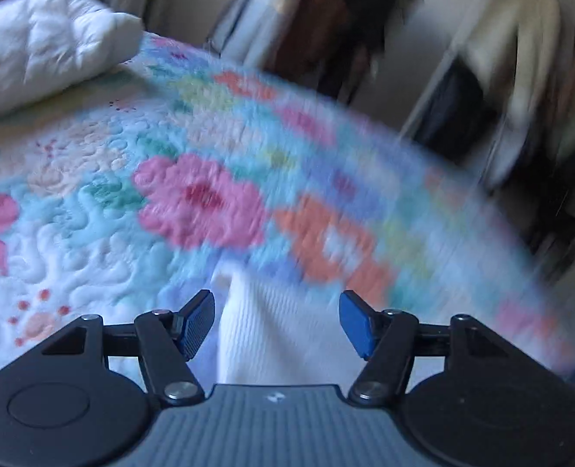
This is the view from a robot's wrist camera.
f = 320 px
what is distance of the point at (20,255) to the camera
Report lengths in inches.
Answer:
Maybe 7.3 inches.
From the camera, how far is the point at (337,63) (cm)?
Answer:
About 102.8 centimetres from the camera.
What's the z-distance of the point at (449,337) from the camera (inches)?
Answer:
3.4 inches from the camera.
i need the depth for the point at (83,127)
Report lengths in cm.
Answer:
Maybe 32.6 centimetres.
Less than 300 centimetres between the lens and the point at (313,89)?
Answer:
yes
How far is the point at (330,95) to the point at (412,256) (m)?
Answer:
About 0.847 metres apart.
